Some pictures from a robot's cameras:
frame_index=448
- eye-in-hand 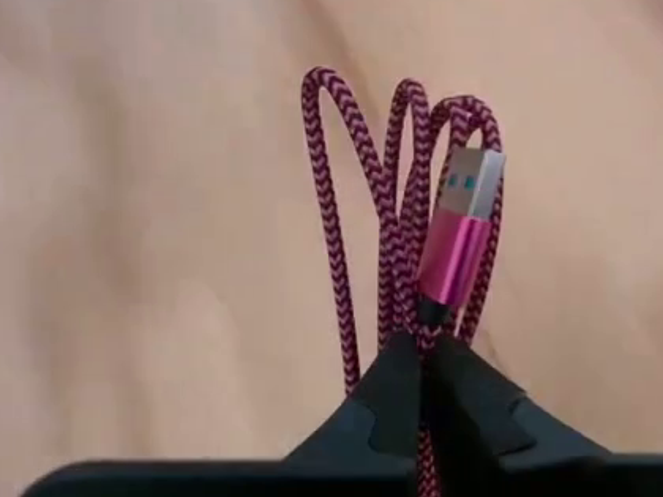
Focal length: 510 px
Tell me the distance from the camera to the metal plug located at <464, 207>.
The metal plug located at <464, 207> lies at roughly 3.9 inches from the camera.
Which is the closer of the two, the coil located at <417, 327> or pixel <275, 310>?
The nearer to the camera, of the coil located at <417, 327> and pixel <275, 310>, is the coil located at <417, 327>.
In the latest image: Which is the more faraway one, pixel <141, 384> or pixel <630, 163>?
Comparing pixel <141, 384> with pixel <630, 163>, the object at greater depth is pixel <141, 384>.
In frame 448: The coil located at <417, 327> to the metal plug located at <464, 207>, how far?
A straight line from the coil located at <417, 327> to the metal plug located at <464, 207> would be 1.0 inches long.
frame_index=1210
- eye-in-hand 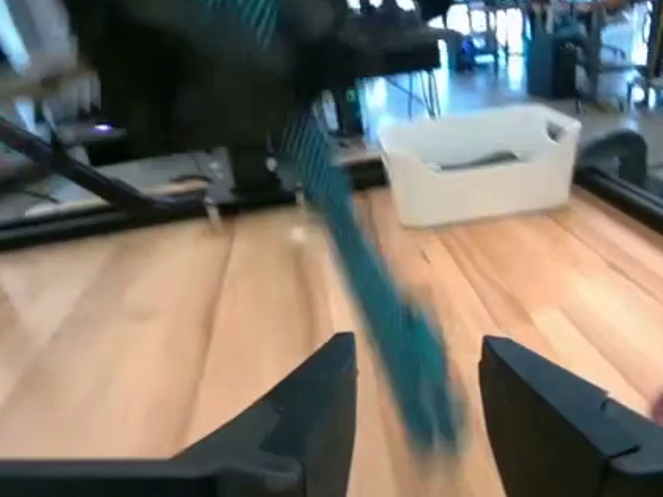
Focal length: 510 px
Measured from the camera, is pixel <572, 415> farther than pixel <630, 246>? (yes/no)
No
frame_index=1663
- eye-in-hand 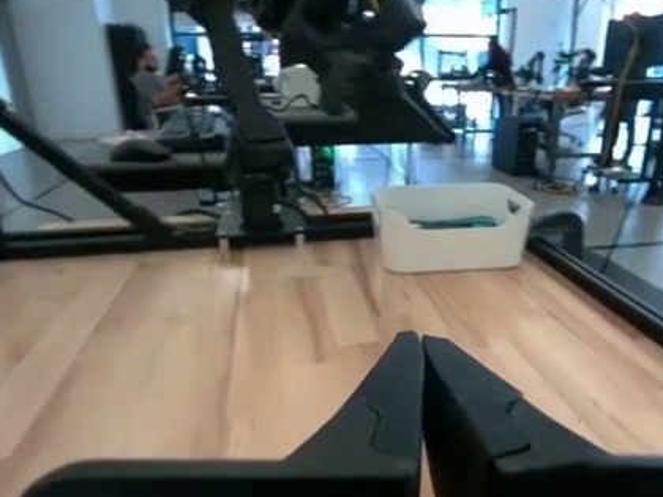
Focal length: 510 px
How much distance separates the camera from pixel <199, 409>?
Pixel <199, 409> sits 15.6 inches from the camera.
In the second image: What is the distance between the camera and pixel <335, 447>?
Pixel <335, 447> has a depth from the camera of 3.1 inches.
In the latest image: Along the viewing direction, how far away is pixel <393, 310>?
The camera depth at pixel <393, 310> is 21.3 inches.
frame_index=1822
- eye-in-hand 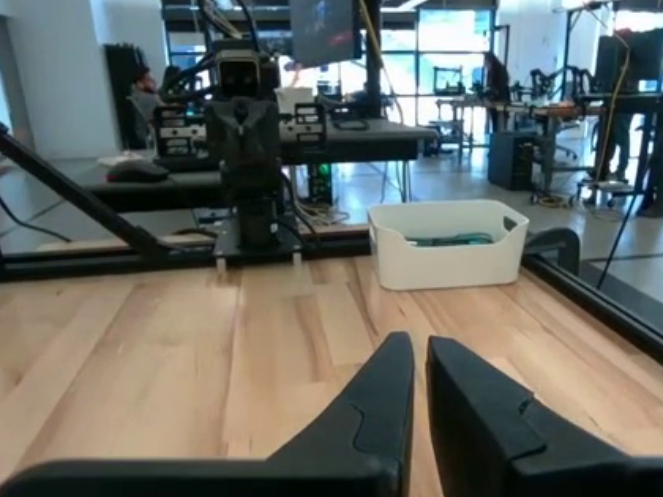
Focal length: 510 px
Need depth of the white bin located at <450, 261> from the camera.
From where the picture was taken, the white bin located at <450, 261> is about 24.5 inches away.
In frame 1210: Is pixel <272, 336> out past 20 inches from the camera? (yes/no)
No
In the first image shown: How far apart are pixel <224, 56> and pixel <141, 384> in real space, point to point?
Taking depth into account, pixel <224, 56> and pixel <141, 384> are 6.9 inches apart.
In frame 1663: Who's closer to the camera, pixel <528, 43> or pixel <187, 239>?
Between pixel <528, 43> and pixel <187, 239>, the one more in the foreground is pixel <187, 239>.
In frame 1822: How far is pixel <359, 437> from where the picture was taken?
Looking through the camera, pixel <359, 437> is about 2.4 inches away.
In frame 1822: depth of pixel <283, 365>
Pixel <283, 365> lies at roughly 19.0 inches from the camera.
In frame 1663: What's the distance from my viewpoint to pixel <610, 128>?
The distance between the lens and pixel <610, 128> is 158.2 inches.
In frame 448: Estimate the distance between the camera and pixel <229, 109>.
From where the picture was taken, pixel <229, 109> is about 10.6 inches away.
